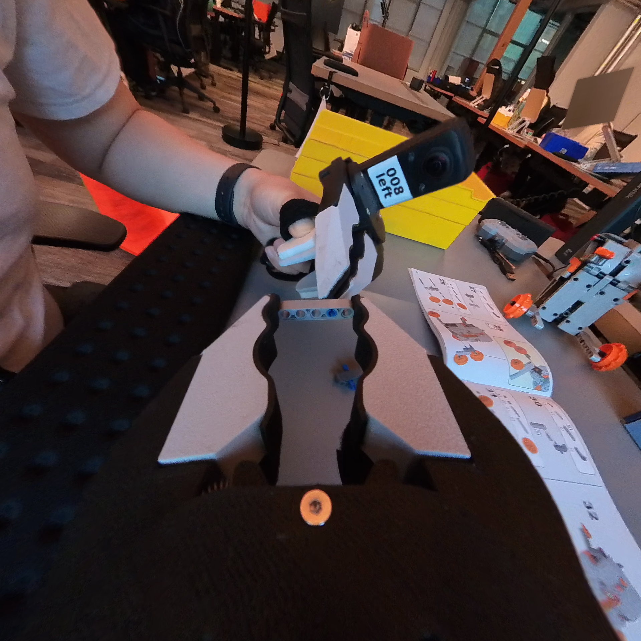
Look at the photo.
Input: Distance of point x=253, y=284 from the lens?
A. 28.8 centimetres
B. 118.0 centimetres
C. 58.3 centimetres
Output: A
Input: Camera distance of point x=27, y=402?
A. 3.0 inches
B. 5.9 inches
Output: B
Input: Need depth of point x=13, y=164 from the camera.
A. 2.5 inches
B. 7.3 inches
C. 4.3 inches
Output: B
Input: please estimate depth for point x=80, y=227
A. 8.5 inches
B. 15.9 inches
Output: B
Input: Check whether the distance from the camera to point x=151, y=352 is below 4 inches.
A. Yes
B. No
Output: B
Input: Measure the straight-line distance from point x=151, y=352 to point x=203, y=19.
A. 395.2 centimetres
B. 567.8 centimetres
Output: A
